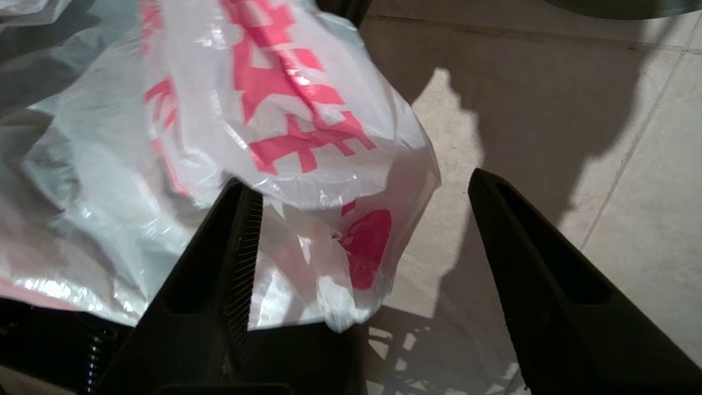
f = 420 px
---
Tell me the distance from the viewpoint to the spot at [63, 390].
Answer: around 31.8 centimeters
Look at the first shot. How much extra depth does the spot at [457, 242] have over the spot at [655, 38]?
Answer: around 13.9 centimeters
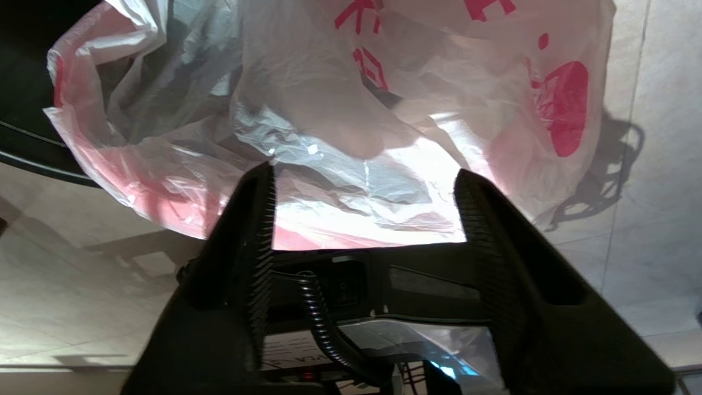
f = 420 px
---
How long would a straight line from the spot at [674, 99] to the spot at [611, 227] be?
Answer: around 25.5 centimeters
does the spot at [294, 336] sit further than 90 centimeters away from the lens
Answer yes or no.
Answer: no
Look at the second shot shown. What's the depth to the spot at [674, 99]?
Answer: around 46.2 centimeters
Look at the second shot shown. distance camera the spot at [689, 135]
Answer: around 50.3 centimeters
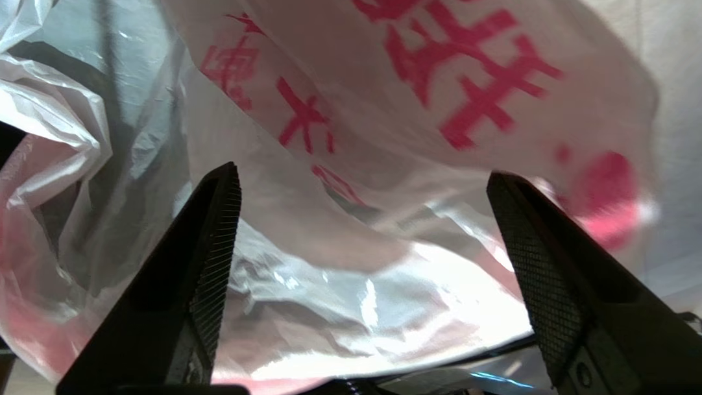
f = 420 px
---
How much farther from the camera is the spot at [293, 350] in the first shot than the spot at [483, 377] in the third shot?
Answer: 10.2 centimeters
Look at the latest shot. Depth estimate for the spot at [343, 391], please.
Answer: around 34.2 centimeters
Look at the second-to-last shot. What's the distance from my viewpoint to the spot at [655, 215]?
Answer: around 63.0 centimeters
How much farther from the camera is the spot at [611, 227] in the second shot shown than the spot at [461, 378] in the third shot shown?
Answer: 27.7 centimeters
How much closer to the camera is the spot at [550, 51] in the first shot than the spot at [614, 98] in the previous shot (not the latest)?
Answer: 13.9 centimeters
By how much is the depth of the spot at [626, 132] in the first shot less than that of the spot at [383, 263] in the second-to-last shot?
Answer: 11.1 centimeters
